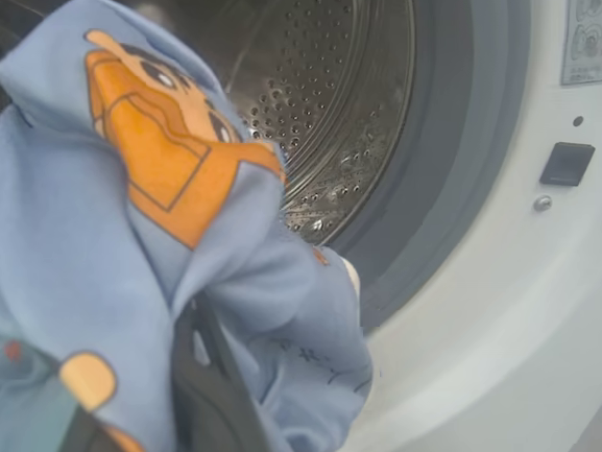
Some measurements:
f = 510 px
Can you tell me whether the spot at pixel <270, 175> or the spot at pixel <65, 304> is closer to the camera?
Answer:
the spot at pixel <65, 304>
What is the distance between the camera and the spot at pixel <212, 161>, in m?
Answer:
0.092 m
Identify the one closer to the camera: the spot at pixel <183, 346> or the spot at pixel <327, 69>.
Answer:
the spot at pixel <183, 346>
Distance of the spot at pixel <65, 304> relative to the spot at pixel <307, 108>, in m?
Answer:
0.568 m
